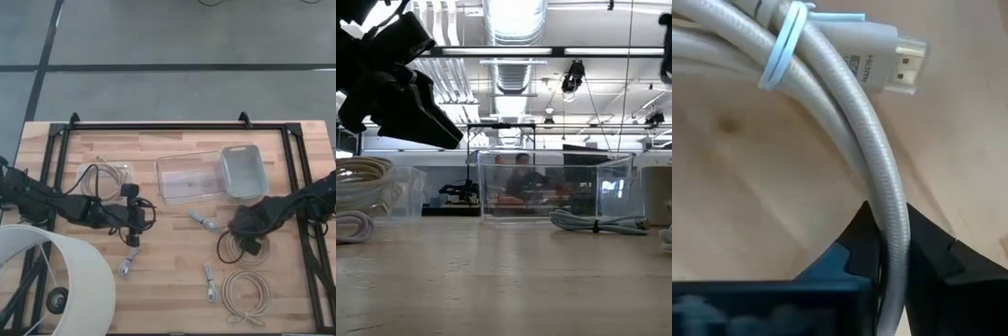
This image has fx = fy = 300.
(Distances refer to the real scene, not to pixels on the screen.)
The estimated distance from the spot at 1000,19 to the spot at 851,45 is 5.9 cm.
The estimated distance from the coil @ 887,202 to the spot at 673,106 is 8.4 cm.
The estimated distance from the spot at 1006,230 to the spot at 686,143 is 14.0 cm.
